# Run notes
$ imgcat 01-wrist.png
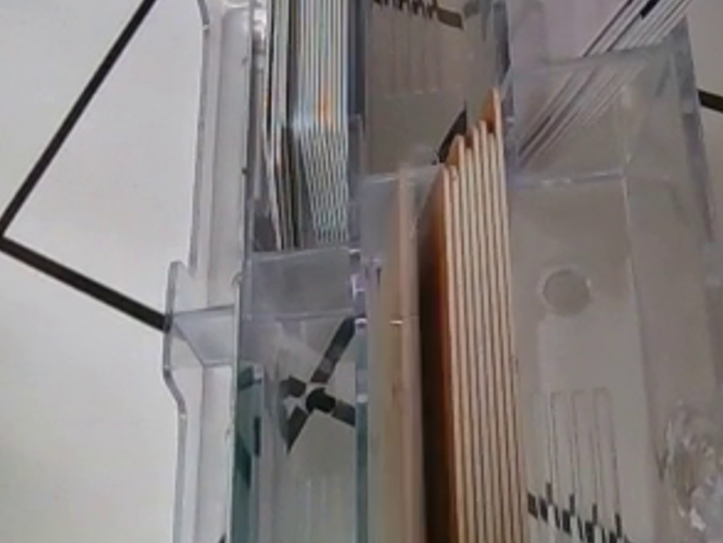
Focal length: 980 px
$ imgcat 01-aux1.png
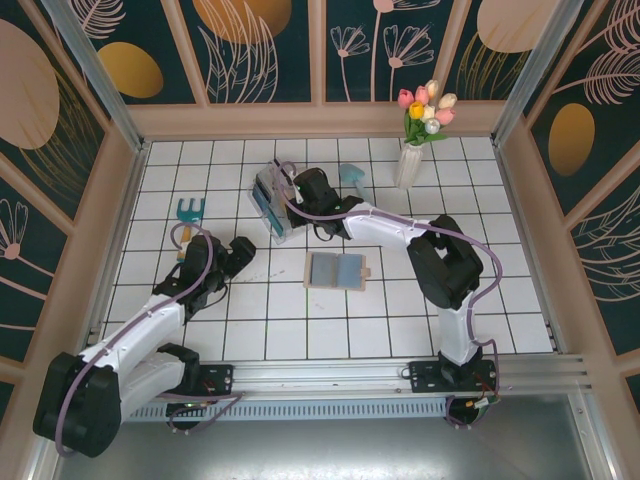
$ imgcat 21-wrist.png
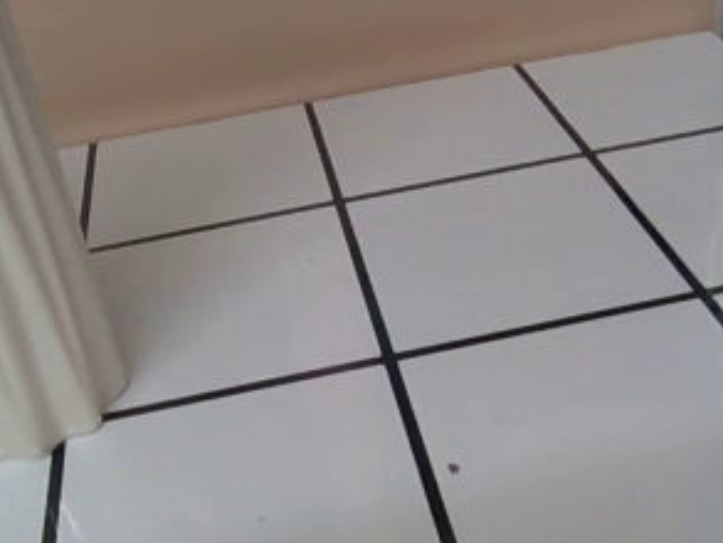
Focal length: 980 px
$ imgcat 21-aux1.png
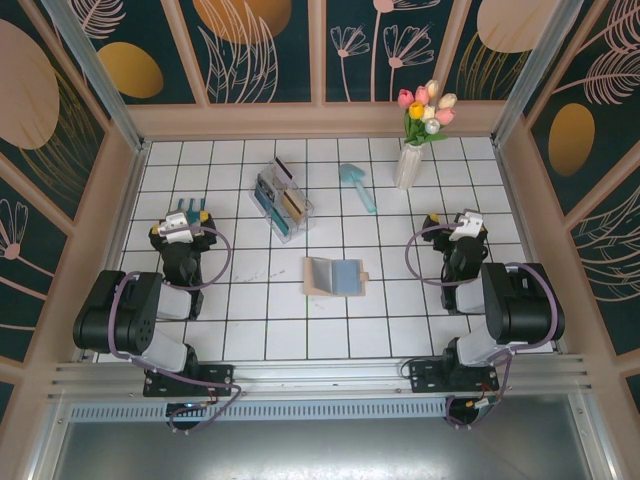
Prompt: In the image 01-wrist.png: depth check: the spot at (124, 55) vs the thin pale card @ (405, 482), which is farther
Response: the spot at (124, 55)

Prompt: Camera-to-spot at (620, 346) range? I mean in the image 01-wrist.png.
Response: about 20.3 centimetres

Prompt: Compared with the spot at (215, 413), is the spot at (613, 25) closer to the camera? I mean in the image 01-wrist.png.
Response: yes

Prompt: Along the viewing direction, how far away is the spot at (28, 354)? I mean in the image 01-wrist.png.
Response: about 23.7 centimetres

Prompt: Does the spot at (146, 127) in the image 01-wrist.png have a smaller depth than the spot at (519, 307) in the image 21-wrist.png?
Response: yes

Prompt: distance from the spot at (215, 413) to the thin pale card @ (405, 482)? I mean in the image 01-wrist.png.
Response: about 10.9 centimetres

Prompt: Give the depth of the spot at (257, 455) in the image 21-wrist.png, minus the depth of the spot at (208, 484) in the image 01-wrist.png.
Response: 5.5 centimetres

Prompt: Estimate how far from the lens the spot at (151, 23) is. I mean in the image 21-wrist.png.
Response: about 47.1 centimetres

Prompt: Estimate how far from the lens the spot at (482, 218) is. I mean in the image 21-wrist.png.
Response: about 35.5 centimetres

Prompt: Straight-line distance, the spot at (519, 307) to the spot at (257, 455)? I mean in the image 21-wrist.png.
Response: about 9.7 centimetres

